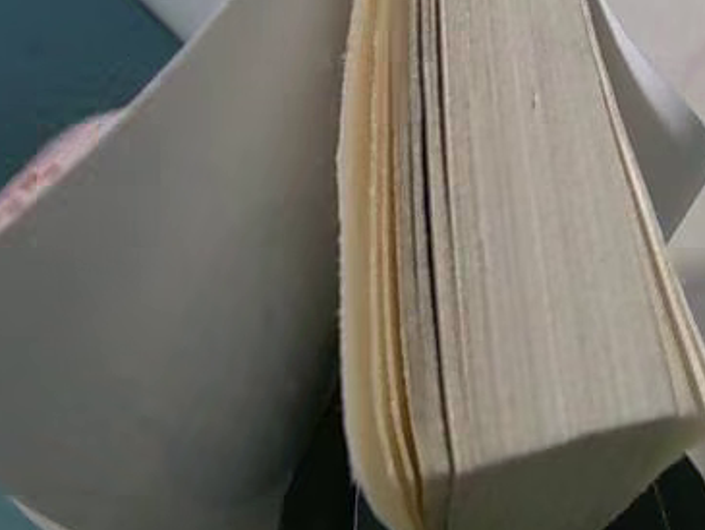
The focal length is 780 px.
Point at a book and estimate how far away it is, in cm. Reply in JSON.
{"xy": [126, 360], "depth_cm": 7.4}
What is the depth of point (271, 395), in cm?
8.3
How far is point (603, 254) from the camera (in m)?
0.061
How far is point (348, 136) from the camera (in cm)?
6.8
